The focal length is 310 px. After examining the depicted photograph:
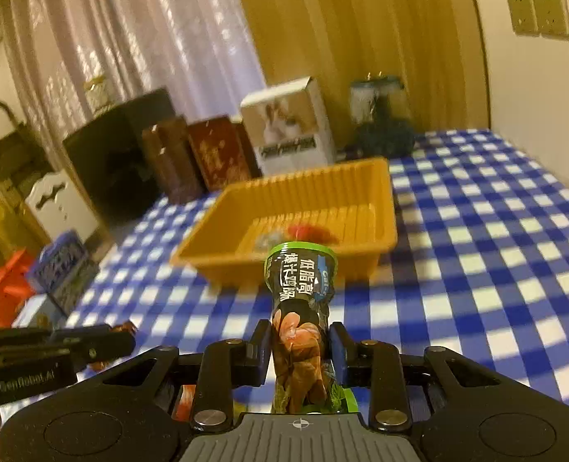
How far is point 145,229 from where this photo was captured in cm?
64.4

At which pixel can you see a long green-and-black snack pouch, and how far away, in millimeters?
(301,294), 150 millimeters

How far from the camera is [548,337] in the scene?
19.2 centimetres

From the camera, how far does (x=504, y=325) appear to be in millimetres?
225

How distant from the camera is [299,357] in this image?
118 mm

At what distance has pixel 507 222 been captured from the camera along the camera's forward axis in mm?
336

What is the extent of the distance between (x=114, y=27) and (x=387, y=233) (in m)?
1.812

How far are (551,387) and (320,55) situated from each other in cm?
68.0

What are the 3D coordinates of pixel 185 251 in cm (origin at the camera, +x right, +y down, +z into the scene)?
(-13.2, 2.6, 39.4)

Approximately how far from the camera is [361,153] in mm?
643

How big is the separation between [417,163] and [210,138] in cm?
41.9

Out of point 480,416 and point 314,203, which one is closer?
point 480,416

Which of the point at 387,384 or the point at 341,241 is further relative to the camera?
the point at 341,241

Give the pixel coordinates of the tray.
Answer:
[218, 253]

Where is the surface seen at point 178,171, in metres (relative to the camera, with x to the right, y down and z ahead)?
(-0.238, -0.135, 0.657)

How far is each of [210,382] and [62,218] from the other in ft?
5.219

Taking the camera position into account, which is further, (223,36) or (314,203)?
(223,36)

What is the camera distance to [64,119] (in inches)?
62.07

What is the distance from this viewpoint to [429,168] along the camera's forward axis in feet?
1.688
